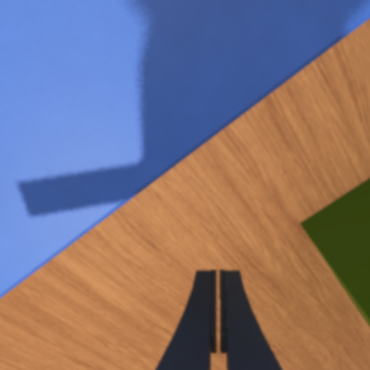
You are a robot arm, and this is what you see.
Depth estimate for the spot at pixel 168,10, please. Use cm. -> Approximately 9.6 cm.
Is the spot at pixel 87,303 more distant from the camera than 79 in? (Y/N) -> N
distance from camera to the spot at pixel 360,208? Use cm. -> Somewhere near 107.5 cm.
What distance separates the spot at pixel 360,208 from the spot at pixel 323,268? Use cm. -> Roughly 38.0 cm in a straight line.
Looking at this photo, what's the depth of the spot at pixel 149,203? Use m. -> Estimated at 1.123 m.
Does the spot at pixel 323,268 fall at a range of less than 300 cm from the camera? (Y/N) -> Y
